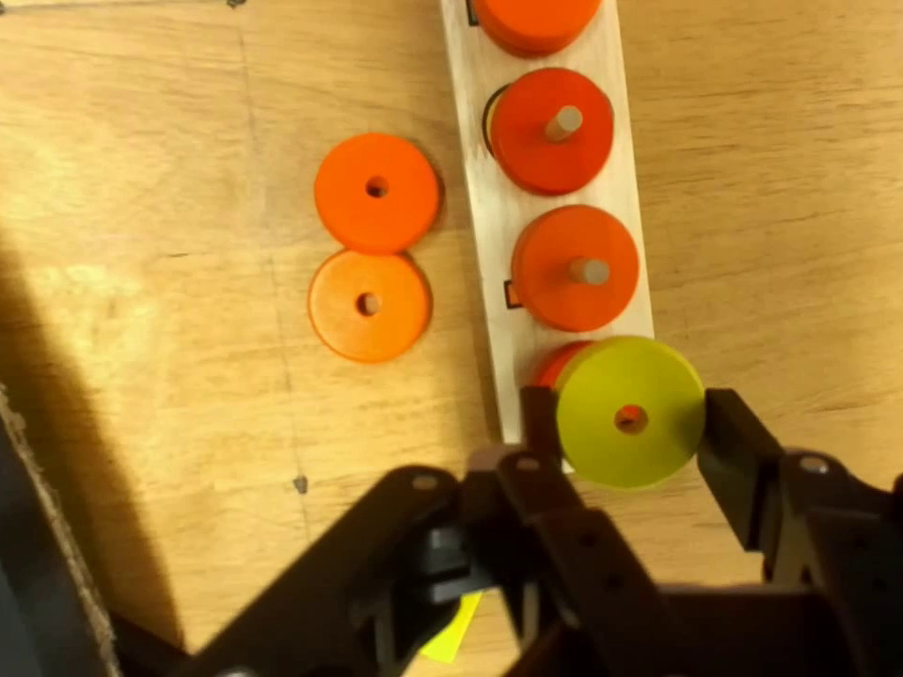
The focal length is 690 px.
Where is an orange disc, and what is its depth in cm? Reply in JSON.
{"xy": [375, 180], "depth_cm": 20.9}
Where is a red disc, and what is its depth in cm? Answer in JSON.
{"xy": [551, 167], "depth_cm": 19.8}
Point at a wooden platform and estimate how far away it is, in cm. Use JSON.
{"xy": [124, 125], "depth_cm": 21.0}
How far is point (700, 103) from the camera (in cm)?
23.2
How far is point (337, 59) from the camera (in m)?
0.21
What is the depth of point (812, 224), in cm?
24.2
